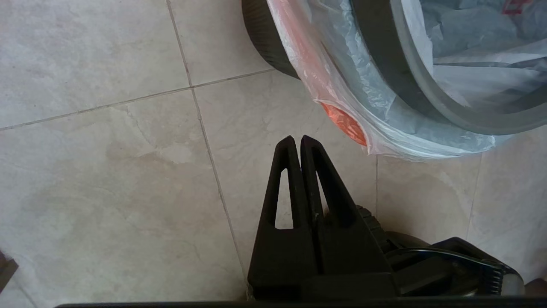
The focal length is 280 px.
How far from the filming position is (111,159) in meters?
0.38

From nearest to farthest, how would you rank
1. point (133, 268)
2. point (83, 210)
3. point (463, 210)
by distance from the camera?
point (83, 210)
point (133, 268)
point (463, 210)

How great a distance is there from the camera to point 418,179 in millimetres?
624

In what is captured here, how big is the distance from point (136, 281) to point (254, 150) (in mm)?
284

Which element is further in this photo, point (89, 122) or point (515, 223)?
point (515, 223)

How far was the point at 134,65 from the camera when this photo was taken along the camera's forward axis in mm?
347

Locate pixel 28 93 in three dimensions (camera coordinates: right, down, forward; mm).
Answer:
(-283, -76, 322)

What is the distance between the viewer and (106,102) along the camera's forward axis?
0.35 m

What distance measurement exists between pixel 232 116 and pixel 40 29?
23.9 cm

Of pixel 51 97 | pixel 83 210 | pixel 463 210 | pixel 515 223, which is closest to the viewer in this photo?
pixel 51 97

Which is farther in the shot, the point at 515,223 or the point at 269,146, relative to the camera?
the point at 515,223

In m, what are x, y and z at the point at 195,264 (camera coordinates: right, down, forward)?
(-0.131, 0.181, 0.473)

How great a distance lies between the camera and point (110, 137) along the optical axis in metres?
0.36

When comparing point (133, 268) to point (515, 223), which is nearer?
point (133, 268)

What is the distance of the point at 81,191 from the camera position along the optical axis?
37.5 centimetres

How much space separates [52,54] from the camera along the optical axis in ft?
1.04

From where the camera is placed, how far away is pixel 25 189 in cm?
35.2

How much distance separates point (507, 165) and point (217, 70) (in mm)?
799

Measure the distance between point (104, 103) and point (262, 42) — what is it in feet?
0.70

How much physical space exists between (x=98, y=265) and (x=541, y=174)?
111.9 centimetres

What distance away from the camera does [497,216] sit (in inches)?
30.58

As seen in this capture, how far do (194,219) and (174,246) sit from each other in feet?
0.18

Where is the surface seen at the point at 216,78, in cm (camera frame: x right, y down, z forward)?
(-7.8, -11.0, 38.5)
